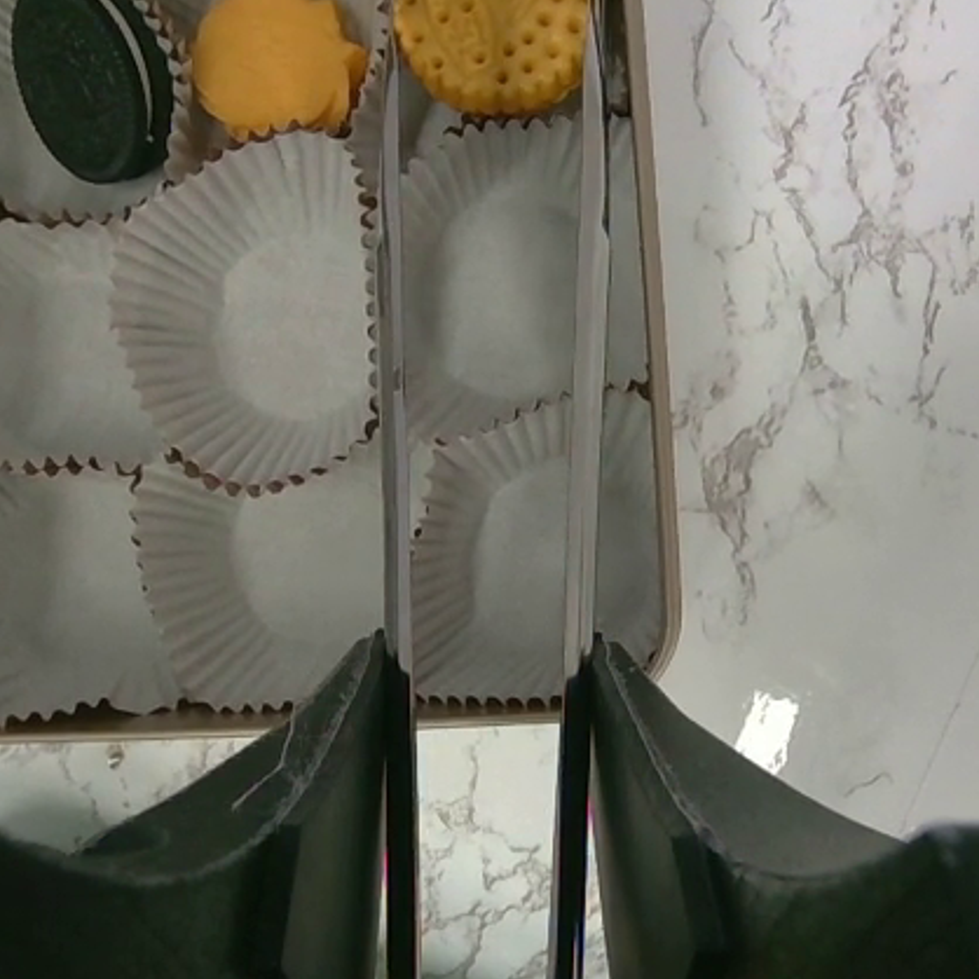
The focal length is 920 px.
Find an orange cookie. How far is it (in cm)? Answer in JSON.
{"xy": [493, 40], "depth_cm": 19.7}
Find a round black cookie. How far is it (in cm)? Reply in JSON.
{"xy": [92, 71], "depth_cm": 21.8}
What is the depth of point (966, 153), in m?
0.22
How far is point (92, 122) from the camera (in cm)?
22.5
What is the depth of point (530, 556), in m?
0.23
